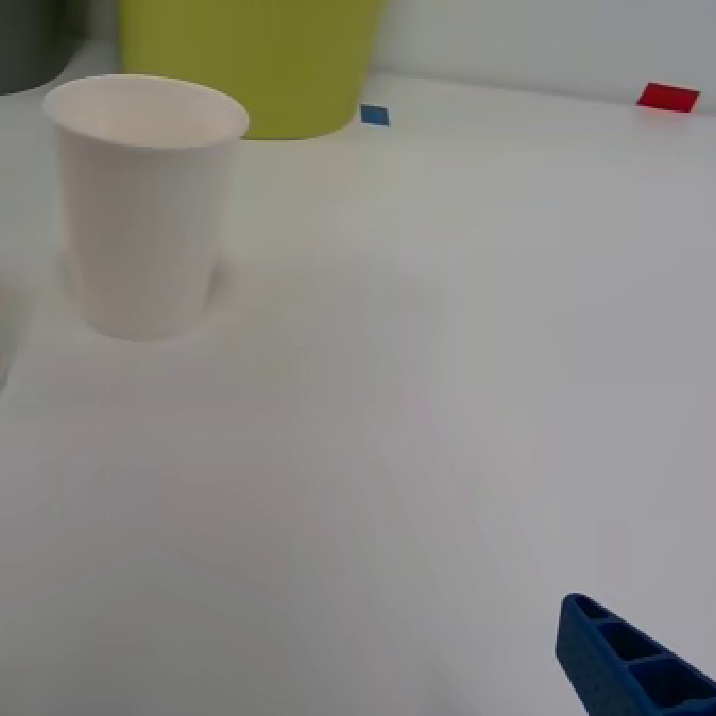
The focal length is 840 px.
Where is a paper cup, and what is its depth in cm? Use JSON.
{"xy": [147, 188], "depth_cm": 27.5}
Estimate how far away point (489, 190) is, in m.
0.49
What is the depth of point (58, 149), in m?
0.28
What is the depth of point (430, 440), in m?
0.29
